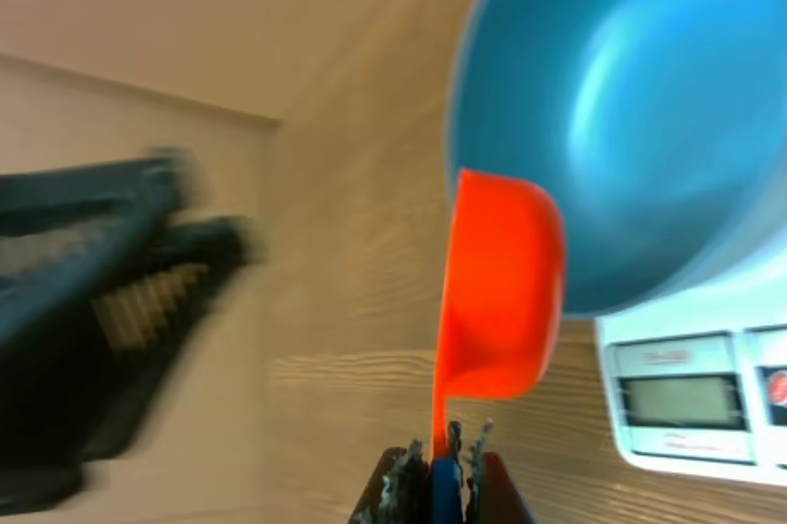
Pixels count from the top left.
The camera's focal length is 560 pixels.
<question>To pick up the display, how wide is it across, in cm?</question>
<answer>2.1 centimeters.</answer>
<question>What is the distance between the camera and the display, in cm?</question>
<answer>24.6 centimeters.</answer>
